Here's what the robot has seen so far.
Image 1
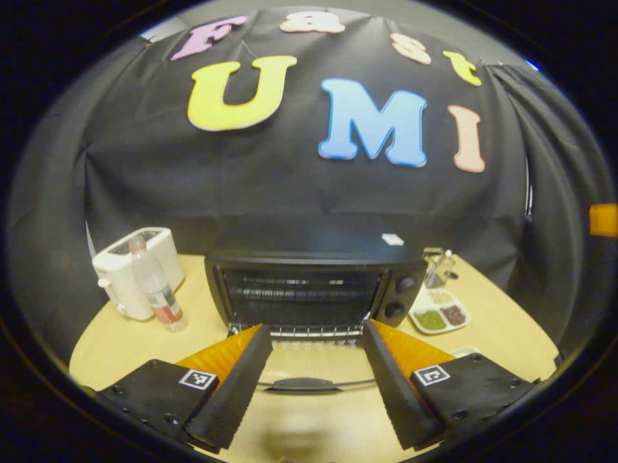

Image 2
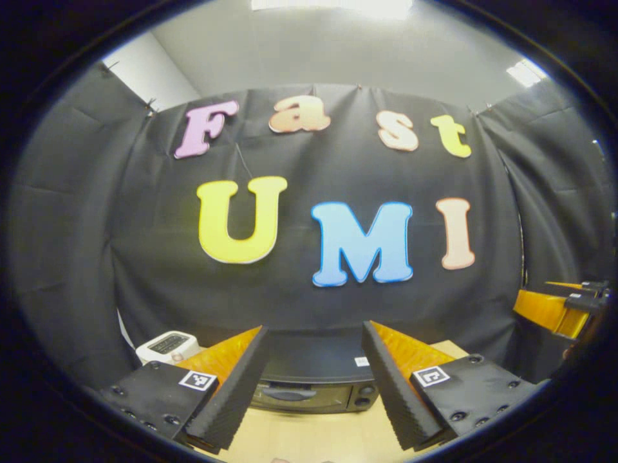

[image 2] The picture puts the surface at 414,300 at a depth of 67.8 centimeters.
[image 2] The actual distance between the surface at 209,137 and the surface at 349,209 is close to 72.3 centimeters.
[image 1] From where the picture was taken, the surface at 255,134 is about 51.2 centimeters away.
